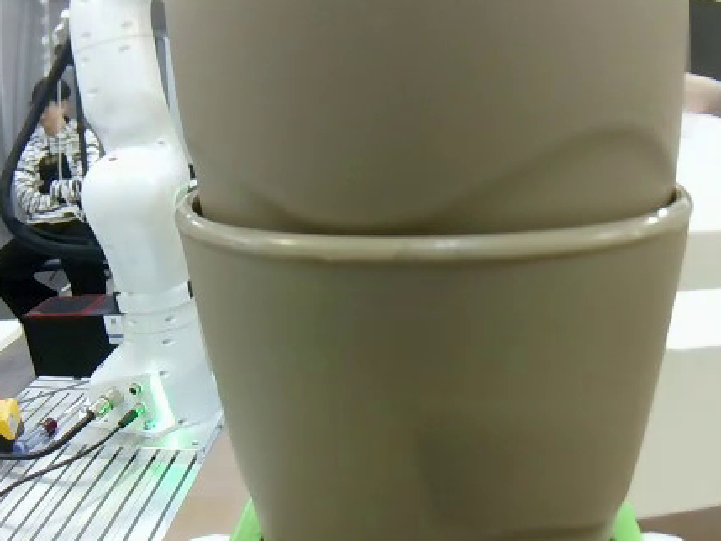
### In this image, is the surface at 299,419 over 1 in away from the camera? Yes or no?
Yes

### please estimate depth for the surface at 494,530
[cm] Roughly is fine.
8

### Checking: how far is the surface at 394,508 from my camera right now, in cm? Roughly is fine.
8

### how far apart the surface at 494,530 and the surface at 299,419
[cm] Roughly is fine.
3

